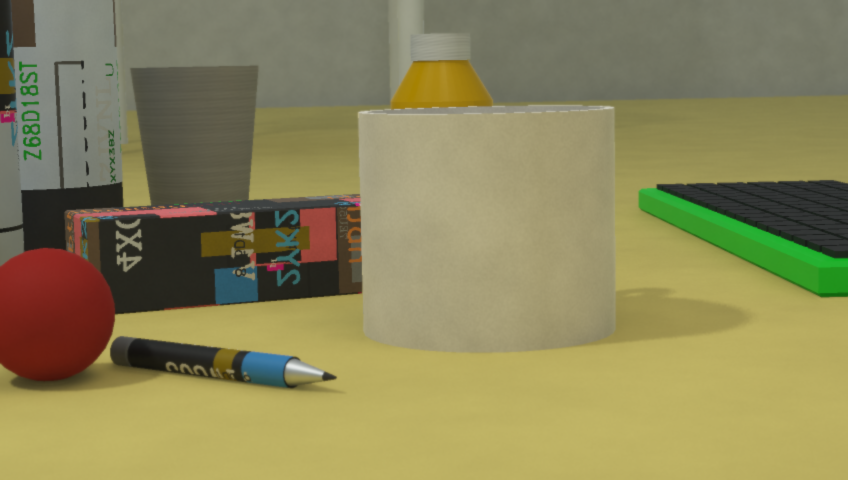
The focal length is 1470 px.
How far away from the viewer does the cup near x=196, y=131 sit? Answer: 76.2 centimetres
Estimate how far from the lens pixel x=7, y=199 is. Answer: 59.9 centimetres
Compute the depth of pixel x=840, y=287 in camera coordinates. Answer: 56.6 centimetres
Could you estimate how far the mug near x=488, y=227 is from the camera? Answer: 46.7 centimetres
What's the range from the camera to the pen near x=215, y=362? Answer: 43.4 centimetres
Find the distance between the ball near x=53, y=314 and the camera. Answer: 42.2 centimetres
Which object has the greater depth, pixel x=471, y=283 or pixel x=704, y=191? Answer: Pixel x=704, y=191
